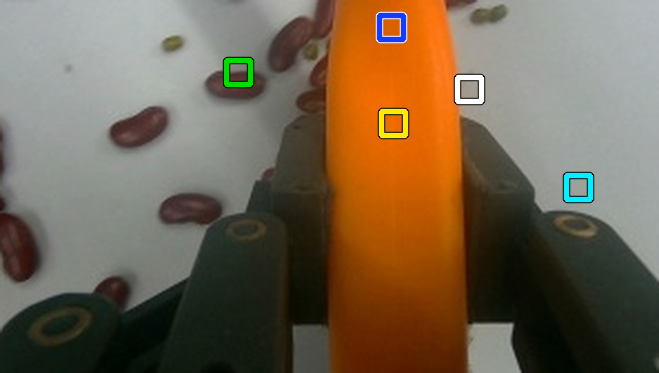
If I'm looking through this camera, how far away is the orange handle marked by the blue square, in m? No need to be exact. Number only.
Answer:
0.07
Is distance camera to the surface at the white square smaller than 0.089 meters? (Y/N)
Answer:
N.
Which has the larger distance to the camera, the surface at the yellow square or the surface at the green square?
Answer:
surface at the green square
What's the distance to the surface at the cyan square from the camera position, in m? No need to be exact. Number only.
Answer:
0.15
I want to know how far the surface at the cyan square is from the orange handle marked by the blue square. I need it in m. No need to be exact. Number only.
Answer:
0.11
